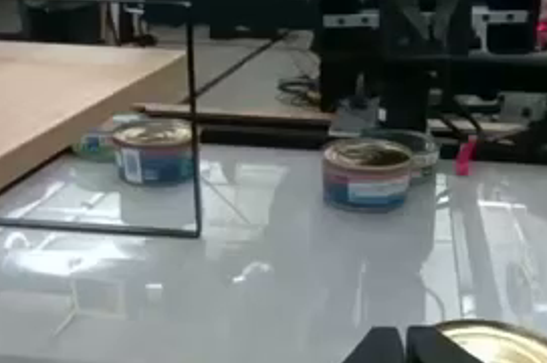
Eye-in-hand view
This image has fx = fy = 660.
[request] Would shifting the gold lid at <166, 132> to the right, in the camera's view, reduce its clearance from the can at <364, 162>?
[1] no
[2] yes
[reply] [2]
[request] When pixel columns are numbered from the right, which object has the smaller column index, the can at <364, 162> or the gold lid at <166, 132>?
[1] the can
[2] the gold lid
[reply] [1]
